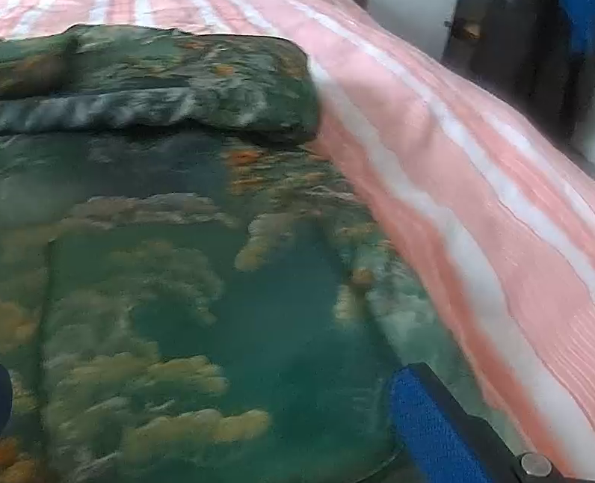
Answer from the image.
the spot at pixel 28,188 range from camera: 0.226 metres.
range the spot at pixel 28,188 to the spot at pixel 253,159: 0.140 metres.
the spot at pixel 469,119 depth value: 0.480 metres.
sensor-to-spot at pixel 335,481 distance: 0.145 metres.
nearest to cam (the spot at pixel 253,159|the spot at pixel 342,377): The spot at pixel 342,377.
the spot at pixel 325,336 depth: 0.188 metres.
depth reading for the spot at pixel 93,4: 0.712 metres.
